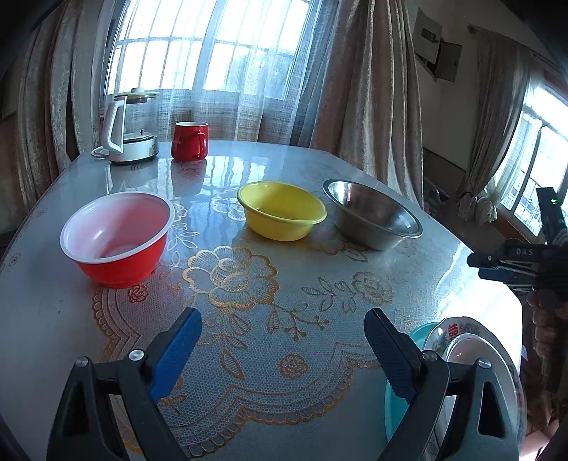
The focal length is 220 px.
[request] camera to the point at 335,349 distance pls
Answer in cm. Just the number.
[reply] 16.4
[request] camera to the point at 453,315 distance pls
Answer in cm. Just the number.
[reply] 22.5
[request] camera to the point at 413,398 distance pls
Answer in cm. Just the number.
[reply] 5.3
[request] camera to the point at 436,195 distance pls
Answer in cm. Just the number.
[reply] 171.5
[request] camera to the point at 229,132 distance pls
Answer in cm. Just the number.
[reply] 86.6
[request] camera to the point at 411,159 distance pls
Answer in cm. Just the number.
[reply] 120.2
